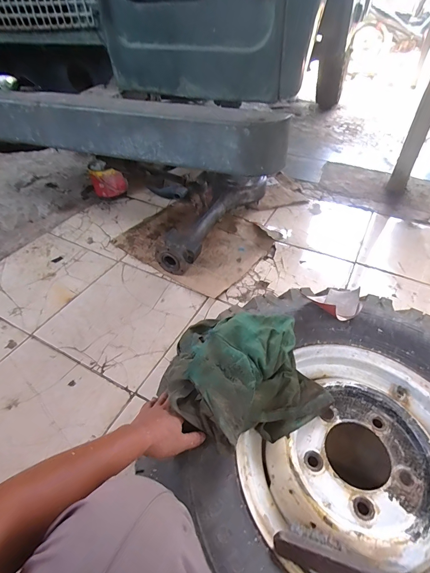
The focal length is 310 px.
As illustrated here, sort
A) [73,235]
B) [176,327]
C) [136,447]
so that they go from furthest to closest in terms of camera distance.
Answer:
[73,235]
[176,327]
[136,447]

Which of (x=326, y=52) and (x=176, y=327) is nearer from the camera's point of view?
(x=176, y=327)

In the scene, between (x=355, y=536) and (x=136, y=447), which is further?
(x=355, y=536)

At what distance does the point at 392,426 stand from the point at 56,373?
2.678 feet

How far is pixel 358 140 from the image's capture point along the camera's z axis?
204.5 cm

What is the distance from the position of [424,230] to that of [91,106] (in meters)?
1.322

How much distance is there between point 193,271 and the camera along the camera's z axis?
1123 millimetres

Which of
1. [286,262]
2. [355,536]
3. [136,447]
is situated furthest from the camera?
[286,262]

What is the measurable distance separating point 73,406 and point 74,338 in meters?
0.212

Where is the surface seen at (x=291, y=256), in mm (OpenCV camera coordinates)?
(299, -118, 1213)

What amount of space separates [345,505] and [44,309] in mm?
969

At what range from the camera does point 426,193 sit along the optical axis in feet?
4.947

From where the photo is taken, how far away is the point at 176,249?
1.082 metres

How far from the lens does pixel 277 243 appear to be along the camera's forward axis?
1268 mm

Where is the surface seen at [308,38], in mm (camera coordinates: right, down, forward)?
(171, -456, 569)

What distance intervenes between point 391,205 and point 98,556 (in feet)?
5.284

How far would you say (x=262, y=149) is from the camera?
0.582 meters

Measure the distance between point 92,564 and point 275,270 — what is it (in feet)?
3.320

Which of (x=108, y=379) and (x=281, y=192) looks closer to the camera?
(x=108, y=379)

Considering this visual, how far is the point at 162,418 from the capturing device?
19.63 inches

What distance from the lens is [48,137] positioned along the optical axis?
2.460 ft

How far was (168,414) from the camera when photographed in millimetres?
515

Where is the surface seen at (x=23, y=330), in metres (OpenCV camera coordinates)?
(-0.587, 0.135, 0.953)
